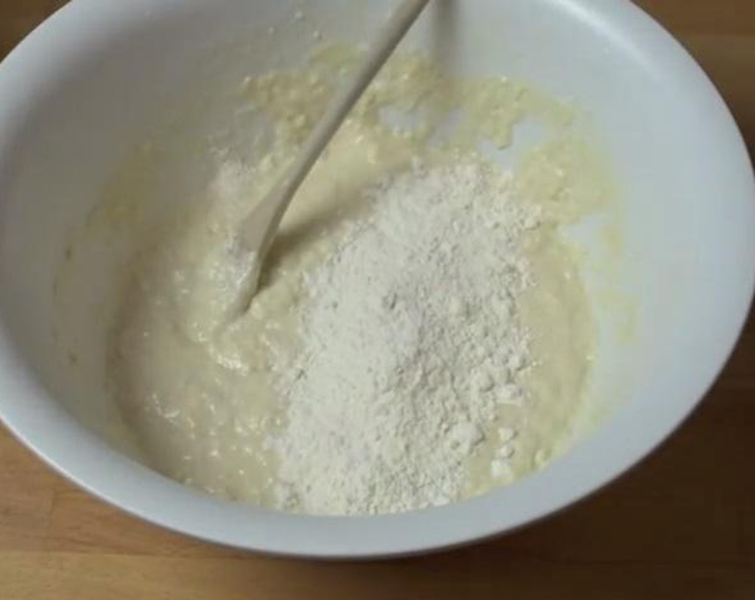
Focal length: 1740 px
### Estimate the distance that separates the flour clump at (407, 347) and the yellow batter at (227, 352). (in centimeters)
7.3

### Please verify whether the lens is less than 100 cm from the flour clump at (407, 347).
Yep

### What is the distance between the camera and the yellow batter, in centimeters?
69.1

